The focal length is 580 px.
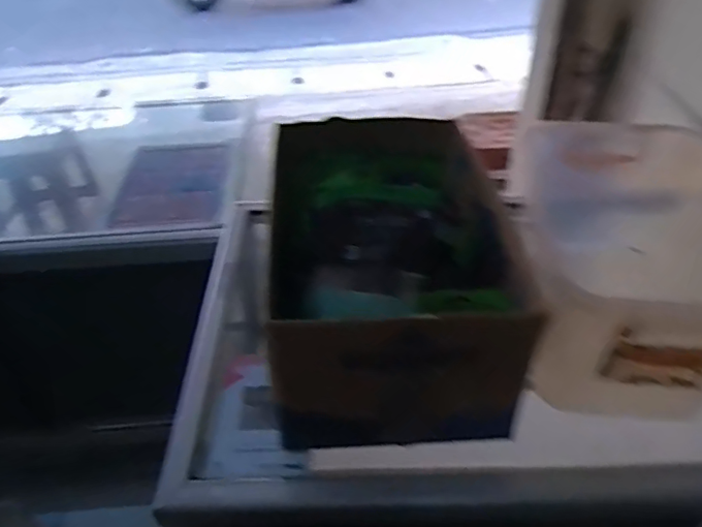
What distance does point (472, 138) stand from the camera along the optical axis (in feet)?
5.96

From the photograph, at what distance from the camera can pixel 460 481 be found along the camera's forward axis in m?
0.59

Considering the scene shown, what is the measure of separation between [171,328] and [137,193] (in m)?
0.27

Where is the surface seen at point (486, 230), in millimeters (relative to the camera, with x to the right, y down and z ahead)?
(142, -34, 607)

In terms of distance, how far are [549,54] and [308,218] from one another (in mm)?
1086

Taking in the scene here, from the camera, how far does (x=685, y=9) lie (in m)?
1.28

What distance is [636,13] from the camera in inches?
52.59

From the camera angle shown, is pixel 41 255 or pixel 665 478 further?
pixel 41 255

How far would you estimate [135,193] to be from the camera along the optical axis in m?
1.02

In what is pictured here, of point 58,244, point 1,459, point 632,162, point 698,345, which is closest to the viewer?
point 698,345

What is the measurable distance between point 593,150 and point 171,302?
2.435 ft

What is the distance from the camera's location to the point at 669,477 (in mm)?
587

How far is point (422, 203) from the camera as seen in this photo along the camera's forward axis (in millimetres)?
642

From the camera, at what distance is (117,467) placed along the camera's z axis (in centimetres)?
128.6

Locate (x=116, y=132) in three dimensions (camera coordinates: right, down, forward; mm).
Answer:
(-990, -551, 2446)

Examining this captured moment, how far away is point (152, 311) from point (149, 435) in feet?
1.18

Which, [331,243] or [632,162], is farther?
[632,162]

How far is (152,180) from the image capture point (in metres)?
1.03

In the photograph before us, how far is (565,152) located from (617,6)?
817mm

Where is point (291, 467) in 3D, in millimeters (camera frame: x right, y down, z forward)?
(-59, 204, 581)

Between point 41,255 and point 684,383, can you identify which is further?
point 41,255

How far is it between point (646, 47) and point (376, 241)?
1.13m

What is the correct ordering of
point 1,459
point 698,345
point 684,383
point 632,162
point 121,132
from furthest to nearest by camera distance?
point 121,132
point 1,459
point 632,162
point 684,383
point 698,345
